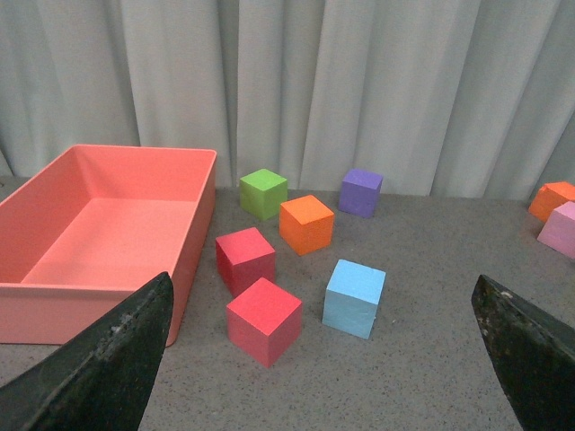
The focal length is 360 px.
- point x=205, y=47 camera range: 574 mm
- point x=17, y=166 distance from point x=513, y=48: 927 mm
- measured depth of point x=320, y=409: 350 mm
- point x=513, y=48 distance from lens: 573 mm
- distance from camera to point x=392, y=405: 358 mm
